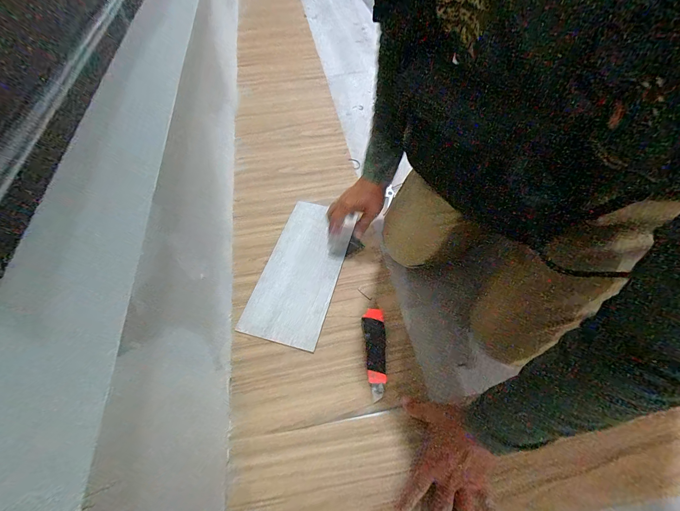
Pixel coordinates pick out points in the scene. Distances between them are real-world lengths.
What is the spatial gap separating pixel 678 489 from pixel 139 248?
72.4 centimetres

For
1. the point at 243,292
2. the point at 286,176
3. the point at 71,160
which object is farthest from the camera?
the point at 286,176

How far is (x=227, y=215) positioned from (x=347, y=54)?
34.56 inches

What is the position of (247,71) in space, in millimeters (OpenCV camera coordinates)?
(-335, -666, 1086)

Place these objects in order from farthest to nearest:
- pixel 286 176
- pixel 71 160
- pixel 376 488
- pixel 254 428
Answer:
pixel 286 176
pixel 254 428
pixel 376 488
pixel 71 160

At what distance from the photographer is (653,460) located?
41.7 cm

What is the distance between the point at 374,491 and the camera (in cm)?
40.4

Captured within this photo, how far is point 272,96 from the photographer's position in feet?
3.590

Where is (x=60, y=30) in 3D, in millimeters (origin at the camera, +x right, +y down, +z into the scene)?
(-214, -173, 230)

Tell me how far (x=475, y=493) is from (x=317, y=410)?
237mm

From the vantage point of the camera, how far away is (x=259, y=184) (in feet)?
2.493

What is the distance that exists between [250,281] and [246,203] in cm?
22.8

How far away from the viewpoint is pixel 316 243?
64.0 centimetres

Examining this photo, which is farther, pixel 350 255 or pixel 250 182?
pixel 250 182

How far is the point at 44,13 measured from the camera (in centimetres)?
21.4

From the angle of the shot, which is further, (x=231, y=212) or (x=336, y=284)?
(x=231, y=212)

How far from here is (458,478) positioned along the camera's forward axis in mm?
393

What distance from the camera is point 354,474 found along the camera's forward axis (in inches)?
16.53

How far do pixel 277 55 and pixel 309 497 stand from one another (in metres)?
1.417

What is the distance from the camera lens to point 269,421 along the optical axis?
1.522 feet

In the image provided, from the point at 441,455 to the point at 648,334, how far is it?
28.0cm

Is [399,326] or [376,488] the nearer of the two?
[376,488]

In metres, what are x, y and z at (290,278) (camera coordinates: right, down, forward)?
(-0.099, 0.047, 0.595)
